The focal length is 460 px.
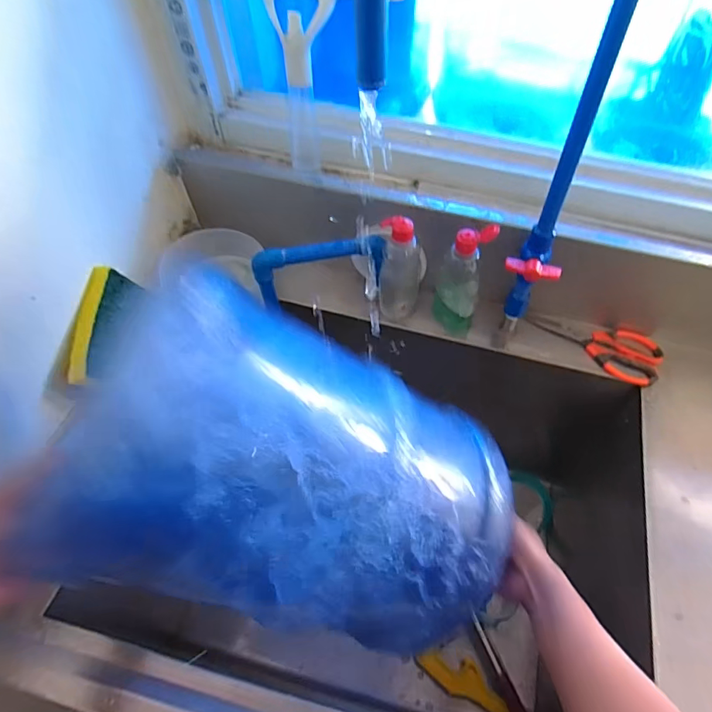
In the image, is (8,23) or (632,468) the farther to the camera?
(632,468)

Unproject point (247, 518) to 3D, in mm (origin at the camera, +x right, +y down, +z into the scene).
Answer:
(-71, 110, 312)

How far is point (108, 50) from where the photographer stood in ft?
1.883

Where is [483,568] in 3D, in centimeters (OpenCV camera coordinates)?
(11.5, 18.9, 38.8)

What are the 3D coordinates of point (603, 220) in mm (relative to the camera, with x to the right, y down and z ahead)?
(351, -191, 617)

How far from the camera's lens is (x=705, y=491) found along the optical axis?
1.683ft

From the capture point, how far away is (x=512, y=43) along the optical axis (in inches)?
70.46

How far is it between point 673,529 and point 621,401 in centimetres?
20.1

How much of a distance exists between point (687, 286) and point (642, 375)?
15.2 centimetres

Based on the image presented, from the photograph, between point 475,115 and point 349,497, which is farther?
point 475,115

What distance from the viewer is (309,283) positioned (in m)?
0.788

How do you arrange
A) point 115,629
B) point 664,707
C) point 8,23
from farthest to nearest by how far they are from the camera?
point 115,629 → point 8,23 → point 664,707

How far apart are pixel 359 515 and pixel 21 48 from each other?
1.770ft

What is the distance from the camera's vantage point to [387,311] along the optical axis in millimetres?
675

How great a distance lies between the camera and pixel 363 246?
61.2 cm

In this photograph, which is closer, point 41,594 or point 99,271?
point 41,594

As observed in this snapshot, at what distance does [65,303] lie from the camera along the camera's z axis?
56.4cm

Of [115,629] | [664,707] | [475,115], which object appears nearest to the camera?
[664,707]

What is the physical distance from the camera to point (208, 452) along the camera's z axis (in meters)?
0.295

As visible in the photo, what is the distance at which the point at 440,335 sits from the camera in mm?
695

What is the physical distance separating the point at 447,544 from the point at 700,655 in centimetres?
31.4

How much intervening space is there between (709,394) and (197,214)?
2.708ft

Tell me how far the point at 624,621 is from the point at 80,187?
80.5 centimetres
